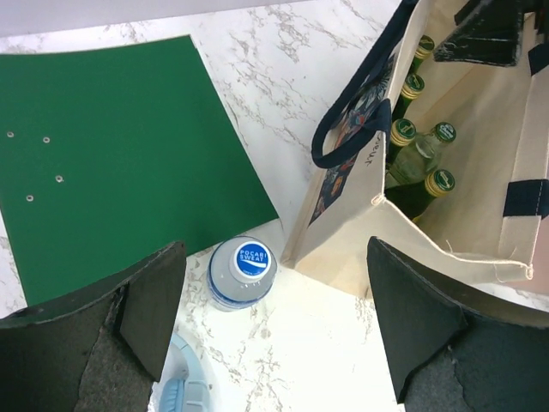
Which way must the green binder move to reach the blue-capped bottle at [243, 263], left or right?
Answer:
Right.
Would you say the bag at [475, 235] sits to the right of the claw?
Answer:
Yes.
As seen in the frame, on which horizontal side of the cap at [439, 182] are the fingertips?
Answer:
Left.
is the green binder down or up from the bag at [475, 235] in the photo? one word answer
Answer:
Up.
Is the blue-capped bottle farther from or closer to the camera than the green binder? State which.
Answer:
Closer.
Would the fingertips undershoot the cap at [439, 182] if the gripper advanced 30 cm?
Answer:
No.
